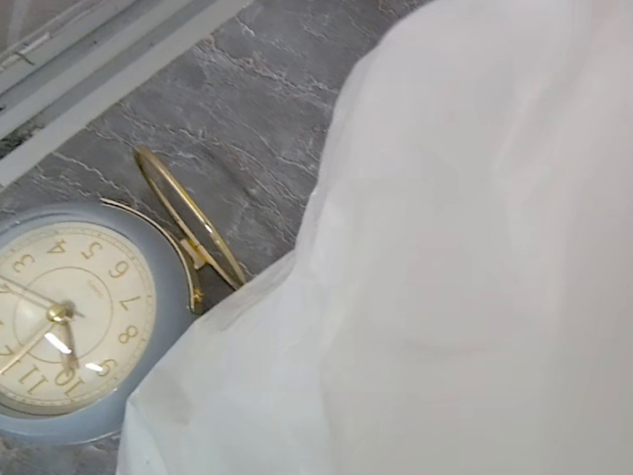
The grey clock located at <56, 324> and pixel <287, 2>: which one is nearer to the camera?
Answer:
The grey clock located at <56, 324>, it seems.
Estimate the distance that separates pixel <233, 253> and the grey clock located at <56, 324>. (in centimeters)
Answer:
About 8.2 cm apart.
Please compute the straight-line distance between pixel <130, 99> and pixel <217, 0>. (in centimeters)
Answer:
Close to 7.9 cm.
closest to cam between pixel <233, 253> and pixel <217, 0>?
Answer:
Should be pixel <233, 253>.
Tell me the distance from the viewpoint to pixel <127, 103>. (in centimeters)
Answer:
Somewhere near 31.4 cm.
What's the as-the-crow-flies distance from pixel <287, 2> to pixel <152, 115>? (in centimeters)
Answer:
That's roughly 9.8 cm.
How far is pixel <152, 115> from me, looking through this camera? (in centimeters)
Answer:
I'd say 31.1 cm.
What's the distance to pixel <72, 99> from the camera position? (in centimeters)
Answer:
It's roughly 32.9 cm from the lens.
